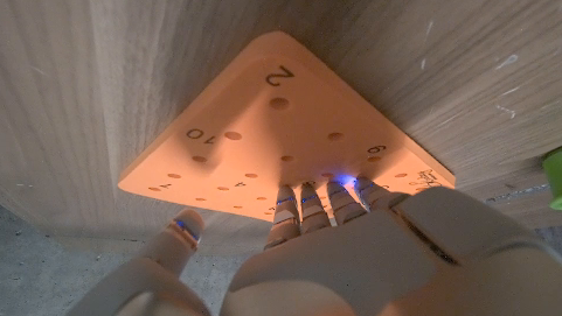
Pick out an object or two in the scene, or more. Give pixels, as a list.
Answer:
- numbered board (279, 110)

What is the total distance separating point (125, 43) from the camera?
3.74 inches

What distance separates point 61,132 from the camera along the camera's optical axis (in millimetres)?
150

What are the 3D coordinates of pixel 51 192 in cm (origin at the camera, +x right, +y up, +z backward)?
(-18.4, -2.7, -23.4)

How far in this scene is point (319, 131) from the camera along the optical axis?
11.0cm

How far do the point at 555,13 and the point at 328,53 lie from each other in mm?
68

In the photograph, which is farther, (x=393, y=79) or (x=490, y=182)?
(x=490, y=182)

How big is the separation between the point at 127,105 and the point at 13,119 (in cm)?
6.4

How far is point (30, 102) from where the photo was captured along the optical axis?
0.129 m

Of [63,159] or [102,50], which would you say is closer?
[102,50]

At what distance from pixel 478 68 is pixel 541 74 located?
2.5cm

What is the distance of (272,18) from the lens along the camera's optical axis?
81 mm

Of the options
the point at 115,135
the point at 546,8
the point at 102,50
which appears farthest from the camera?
the point at 115,135

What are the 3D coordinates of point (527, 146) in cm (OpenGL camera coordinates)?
(13.7, 0.6, -13.1)

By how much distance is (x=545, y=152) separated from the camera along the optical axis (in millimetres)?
135

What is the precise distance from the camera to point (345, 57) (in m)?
0.091

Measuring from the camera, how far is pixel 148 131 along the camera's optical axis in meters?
0.141

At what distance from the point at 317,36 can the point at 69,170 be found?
0.625ft
